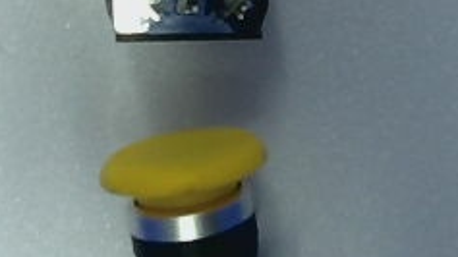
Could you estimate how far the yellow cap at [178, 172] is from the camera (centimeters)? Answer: 19.8
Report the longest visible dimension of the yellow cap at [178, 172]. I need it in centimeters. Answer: 3.8
